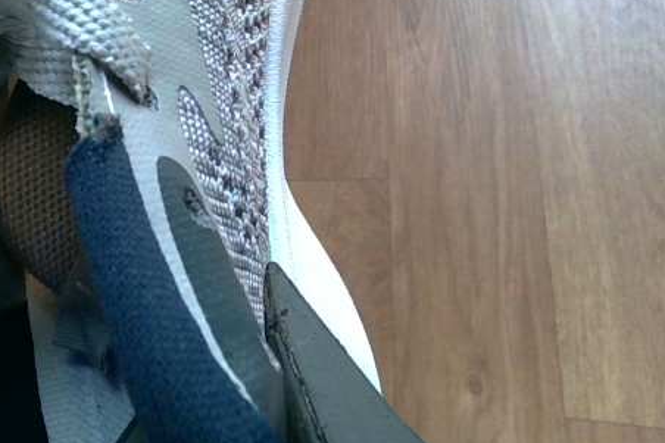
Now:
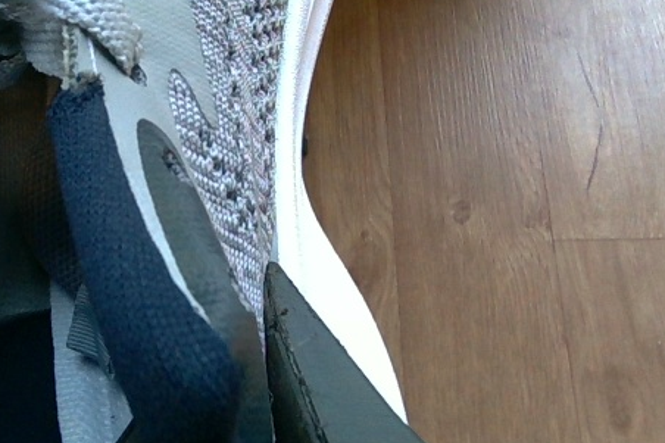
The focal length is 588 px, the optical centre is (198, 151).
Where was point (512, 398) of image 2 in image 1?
[514, 409]
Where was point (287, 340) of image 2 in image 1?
on the gripper
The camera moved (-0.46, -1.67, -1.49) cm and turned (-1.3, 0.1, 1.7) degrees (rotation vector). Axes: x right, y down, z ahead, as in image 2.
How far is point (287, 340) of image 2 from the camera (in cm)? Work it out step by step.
In image 1: it moves with the camera, so can't triangulate
Depth ≈ 7.7 cm
